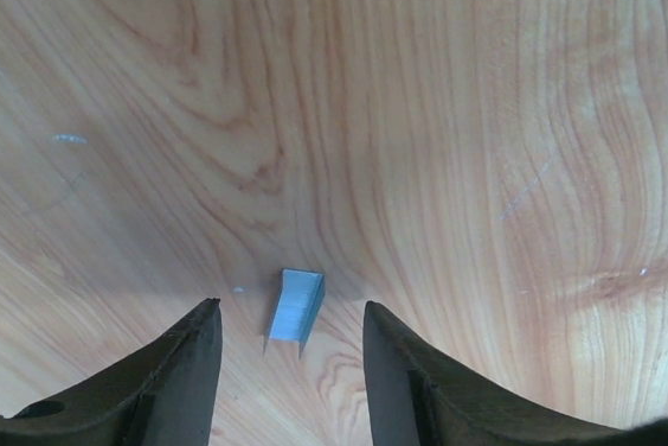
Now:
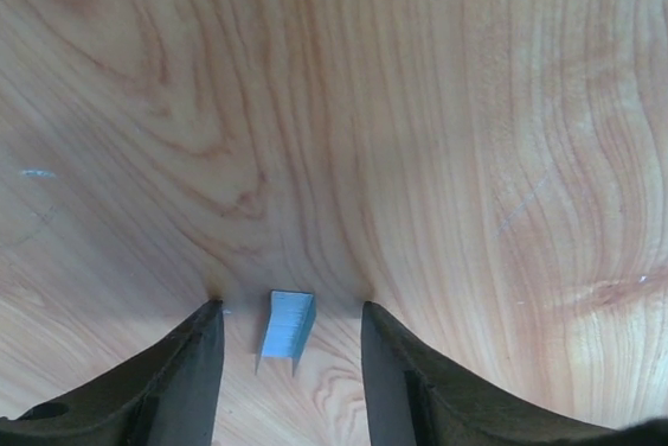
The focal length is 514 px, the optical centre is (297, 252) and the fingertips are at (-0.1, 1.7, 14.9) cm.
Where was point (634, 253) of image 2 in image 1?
[634, 244]
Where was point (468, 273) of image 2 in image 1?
[473, 258]
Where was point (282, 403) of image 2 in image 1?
[287, 390]
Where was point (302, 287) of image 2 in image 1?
[313, 266]
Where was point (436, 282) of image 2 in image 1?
[442, 267]
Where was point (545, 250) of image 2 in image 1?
[548, 238]
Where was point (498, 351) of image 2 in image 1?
[500, 344]
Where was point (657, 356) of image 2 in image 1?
[658, 356]
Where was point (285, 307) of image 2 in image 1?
[295, 287]
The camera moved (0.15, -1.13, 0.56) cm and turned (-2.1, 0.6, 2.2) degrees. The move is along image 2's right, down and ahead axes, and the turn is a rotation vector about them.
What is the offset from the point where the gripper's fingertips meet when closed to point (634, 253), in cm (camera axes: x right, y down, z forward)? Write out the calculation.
Match in image 1: (634, 244)
Lens distortion: small
Corrected for the turn = (634, 244) rotated by (2.1, -0.6, -2.2) degrees = (626, 212)
Shift in y = 212 − 253 = -41 px
Pixels from centre = 212 − 252 = -40 px
Depth = (focal length × move down − pixels from centre × move ahead) / shift = (514 × (-1.13) − (-40) × 0.56) / (-41) = (-580.82 − (-22.4)) / (-41) = -558.42 / (-41) = 13.6 cm
Right of the camera = (x − centre x) × depth / focal length = (634 − 297) × 13.6 / 514 = 8.9 cm
Down from the camera = (y − centre y) × depth / focal length = (253 − 252) × 13.6 / 514 = 0.0 cm
From the fingertips = (right, down, depth) − fingertips = (8.9, 0.0, 13.6) − (-0.1, 1.7, 14.9) = (9.0, -1.7, -1.3) cm
Is that point where the fingertips would close? no
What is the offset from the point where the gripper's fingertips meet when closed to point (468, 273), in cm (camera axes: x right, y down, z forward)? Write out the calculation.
Match in image 1: (473, 258)
Lens distortion: small
Corrected for the turn = (473, 258) rotated by (2.1, -0.6, -2.2) degrees = (467, 233)
Shift in y = 233 − 273 = -40 px
Pixels from centre = 233 − 252 = -19 px
Depth = (focal length × move down − pixels from centre × move ahead) / shift = (514 × (-1.13) − (-19) × 0.56) / (-40) = (-580.82 − (-10.64)) / (-40) = -570.18 / (-40) = 14.3 cm
Right of the camera = (x − centre x) × depth / focal length = (468 − 297) × 14.3 / 514 = 4.8 cm
Down from the camera = (y − centre y) × depth / focal length = (273 − 252) × 14.3 / 514 = 0.6 cm
From the fingertips = (right, down, depth) − fingertips = (4.8, 0.6, 14.3) − (-0.1, 1.7, 14.9) = (4.9, -1.1, -0.6) cm
Is that point where the fingertips would close? maybe
